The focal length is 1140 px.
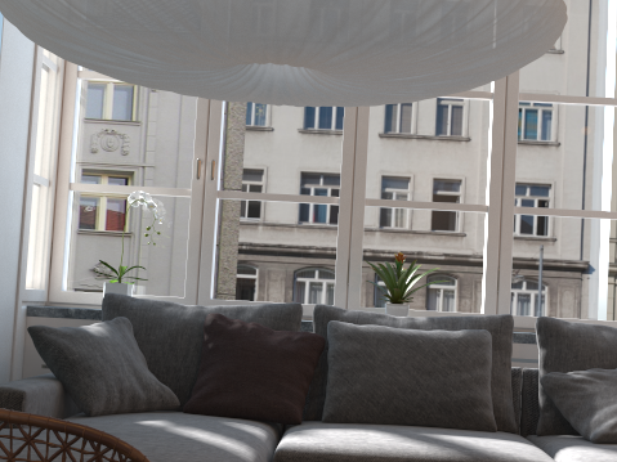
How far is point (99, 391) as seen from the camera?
4.10 metres

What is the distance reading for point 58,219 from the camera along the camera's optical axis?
5297mm

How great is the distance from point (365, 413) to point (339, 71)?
187cm

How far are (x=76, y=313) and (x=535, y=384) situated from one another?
6.46ft

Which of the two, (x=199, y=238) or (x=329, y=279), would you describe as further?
(x=329, y=279)

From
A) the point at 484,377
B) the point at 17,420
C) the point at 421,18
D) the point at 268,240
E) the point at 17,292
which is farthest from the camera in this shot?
the point at 268,240

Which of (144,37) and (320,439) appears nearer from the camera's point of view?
(144,37)

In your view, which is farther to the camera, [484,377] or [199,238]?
[199,238]

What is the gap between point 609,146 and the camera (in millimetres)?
27832

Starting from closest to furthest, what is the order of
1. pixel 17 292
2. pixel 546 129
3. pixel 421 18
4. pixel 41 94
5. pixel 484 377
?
pixel 421 18 < pixel 484 377 < pixel 17 292 < pixel 41 94 < pixel 546 129

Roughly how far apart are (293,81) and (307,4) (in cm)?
69

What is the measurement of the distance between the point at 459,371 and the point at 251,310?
0.89 meters

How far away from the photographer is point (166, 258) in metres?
62.3

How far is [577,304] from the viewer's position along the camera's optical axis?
5654cm

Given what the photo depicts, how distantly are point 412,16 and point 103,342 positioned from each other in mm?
2275

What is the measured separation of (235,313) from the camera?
4.65 meters

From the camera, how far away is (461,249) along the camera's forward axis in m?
59.0

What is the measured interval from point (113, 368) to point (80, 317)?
0.79 metres

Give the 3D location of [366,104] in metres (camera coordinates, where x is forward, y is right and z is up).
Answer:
(3.28, 0.17, 0.36)

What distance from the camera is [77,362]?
416cm

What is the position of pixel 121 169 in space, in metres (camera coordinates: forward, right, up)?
(63.32, -10.35, 3.43)

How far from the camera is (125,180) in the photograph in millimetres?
63197

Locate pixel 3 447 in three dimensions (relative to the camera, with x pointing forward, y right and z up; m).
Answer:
(1.46, -0.39, -0.28)
